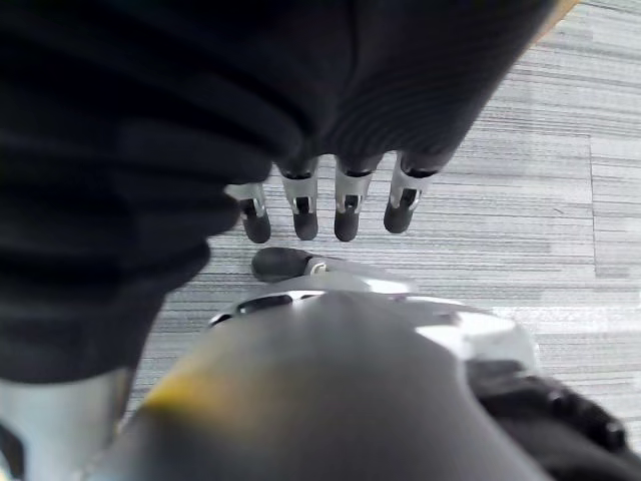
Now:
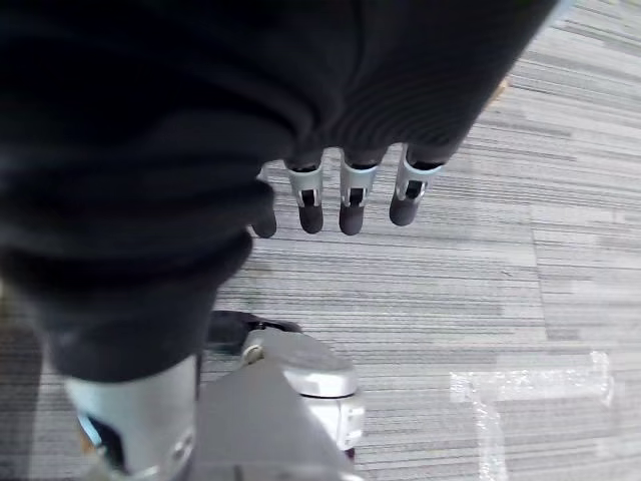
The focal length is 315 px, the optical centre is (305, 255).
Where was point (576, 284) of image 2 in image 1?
[631, 221]
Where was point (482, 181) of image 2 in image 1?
[540, 112]
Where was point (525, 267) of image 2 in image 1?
[579, 204]
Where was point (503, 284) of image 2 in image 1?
[554, 221]
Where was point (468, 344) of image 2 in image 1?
[513, 280]
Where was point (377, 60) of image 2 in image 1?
on the gripper
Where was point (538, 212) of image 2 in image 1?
[599, 146]
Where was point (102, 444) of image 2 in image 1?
moved
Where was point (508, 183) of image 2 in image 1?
[569, 114]
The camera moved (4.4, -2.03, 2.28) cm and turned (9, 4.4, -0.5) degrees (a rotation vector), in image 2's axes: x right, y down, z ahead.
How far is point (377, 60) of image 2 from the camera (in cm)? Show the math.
Match in image 1: it moves with the camera, so can't triangulate
Depth by eye ≈ 6.0 cm
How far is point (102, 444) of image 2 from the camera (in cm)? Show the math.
Match in image 1: it moved, so can't triangulate
Depth by eye ≈ 10.2 cm
